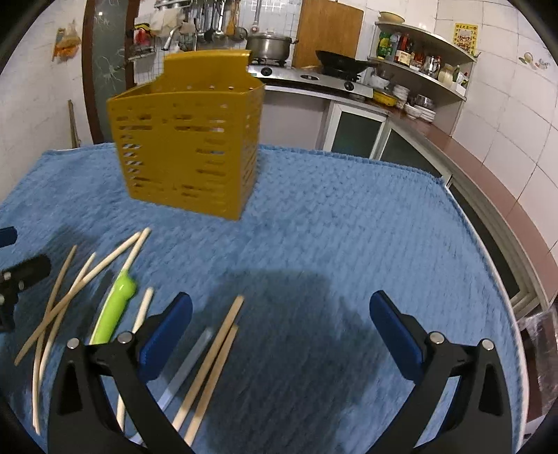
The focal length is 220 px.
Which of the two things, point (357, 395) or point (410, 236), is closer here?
point (357, 395)

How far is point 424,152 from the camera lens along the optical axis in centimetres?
67.6

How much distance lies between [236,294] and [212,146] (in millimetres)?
124

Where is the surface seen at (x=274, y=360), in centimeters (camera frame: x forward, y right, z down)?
(13.2, -0.3, 9.2)

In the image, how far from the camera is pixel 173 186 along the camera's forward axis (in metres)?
0.200

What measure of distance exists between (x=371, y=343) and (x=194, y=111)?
0.235 m

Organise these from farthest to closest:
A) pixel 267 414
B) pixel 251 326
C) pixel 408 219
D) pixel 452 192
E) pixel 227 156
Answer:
pixel 452 192 → pixel 408 219 → pixel 227 156 → pixel 251 326 → pixel 267 414

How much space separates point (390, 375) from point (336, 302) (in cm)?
8.2

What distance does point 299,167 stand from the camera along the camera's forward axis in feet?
1.021

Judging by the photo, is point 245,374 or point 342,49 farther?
point 342,49

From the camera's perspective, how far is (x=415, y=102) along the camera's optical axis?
43.25 inches

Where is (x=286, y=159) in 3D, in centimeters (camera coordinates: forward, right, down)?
(32.4, 1.2, -11.0)

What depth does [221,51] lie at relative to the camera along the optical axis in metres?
0.163

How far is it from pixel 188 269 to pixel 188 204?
77 mm

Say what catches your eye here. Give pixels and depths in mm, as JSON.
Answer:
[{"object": "yellow utensil holder", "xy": [188, 139], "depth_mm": 161}, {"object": "grey-handled utensil", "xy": [190, 363], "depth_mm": 120}, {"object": "blue towel", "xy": [331, 217], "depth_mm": 245}]

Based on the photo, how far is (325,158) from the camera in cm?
34.7

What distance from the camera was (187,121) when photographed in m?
0.148

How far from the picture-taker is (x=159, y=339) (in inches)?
2.68
